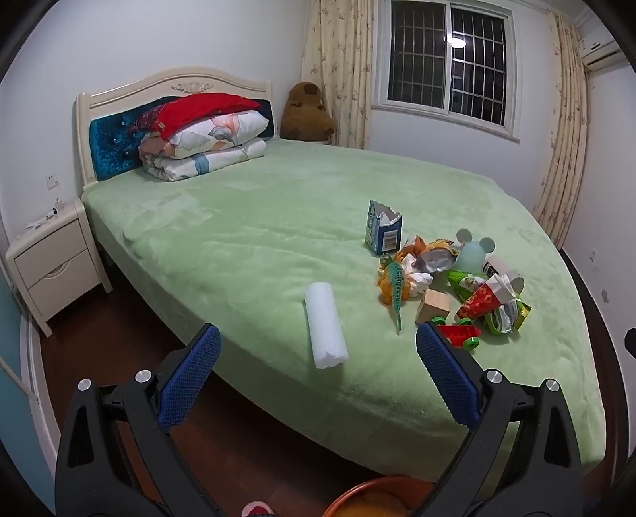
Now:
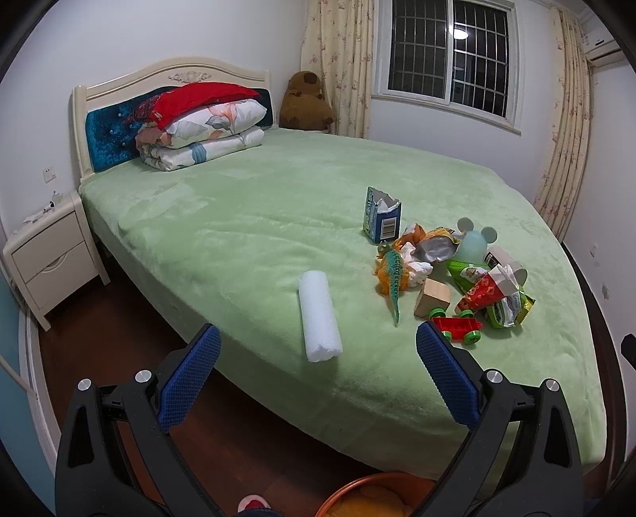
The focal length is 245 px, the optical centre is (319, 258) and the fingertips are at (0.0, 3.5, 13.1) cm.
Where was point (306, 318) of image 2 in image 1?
[312, 327]
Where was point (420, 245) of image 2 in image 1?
[421, 257]
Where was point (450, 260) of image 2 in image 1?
[449, 271]
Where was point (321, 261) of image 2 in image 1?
[326, 272]
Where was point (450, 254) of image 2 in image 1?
[449, 265]
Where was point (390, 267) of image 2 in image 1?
[392, 278]
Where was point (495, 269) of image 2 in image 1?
[492, 278]
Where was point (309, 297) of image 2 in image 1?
[315, 307]
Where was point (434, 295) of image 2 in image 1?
[434, 304]
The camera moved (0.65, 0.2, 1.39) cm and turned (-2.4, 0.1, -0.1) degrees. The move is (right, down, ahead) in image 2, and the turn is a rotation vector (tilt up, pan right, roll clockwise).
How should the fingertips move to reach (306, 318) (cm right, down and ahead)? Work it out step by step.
In image 1: (312, 327)
Lens distortion: small
With the camera's turn undone = (312, 327) rotated by (2.4, -0.1, 0.1) degrees = (312, 316)
Parallax in x = 312 - 306 = 6 px, too small to triangulate
Estimated depth: about 25.3 cm
Right of the camera = (x - centre x) * depth / focal length = (306 - 319) * 25.3 / 245 = -1.3 cm
Down from the camera = (y - centre y) * depth / focal length = (318 - 258) * 25.3 / 245 = 6.2 cm
From the fingertips = (right, down, depth) - fingertips = (-1.3, 6.2, 25.3) - (0.0, 3.5, 13.1) = (-1.3, 2.7, 12.2) cm
If I closed now, would that point be between the fingertips? no
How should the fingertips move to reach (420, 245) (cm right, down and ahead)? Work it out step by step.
In image 1: (421, 257)
Lens distortion: small
With the camera's turn undone = (421, 257) rotated by (2.4, -0.1, 0.1) degrees = (421, 247)
Parallax in y = 247 - 245 = 2 px, too small to triangulate
Estimated depth: about 30.9 cm
Right of the camera: about 13.5 cm
Down from the camera: about -1.7 cm
From the fingertips = (right, down, depth) - fingertips = (13.5, -1.7, 30.9) - (0.0, 3.5, 13.1) = (13.5, -5.2, 17.8) cm
If I closed now, would that point be between the fingertips? no
